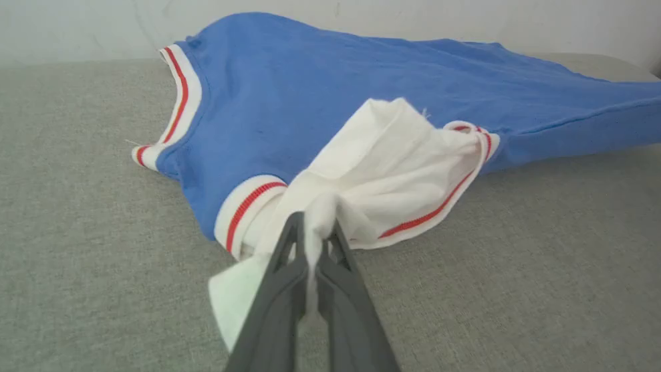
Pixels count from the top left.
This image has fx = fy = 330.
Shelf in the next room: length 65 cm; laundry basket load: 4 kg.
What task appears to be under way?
The gripper seems to be handling a garment, perhaps to fold or straighten it.

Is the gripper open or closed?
Closed on white fabric.

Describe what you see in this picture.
A gripper pinches white fabric of a blue and white garment with red-striped trim, which lies on a grey fabric surface in front of a pale wall.

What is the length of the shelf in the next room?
The shelf in the next room is 65 cm long.

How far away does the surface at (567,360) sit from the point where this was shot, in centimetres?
17.1 cm.

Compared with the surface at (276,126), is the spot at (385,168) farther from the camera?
No.

